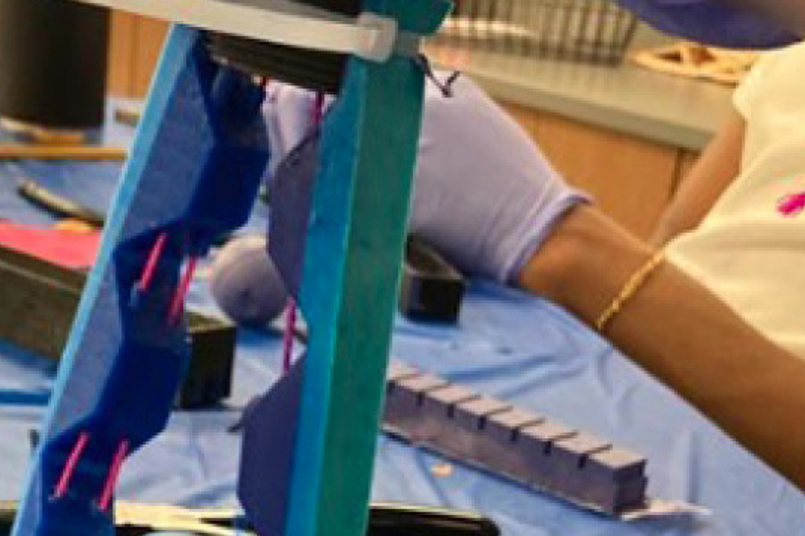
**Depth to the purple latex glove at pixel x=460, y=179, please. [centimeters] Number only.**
89.5

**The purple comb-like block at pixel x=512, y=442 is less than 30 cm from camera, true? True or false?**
False.

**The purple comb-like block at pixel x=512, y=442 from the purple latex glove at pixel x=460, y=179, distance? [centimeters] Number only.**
19.6

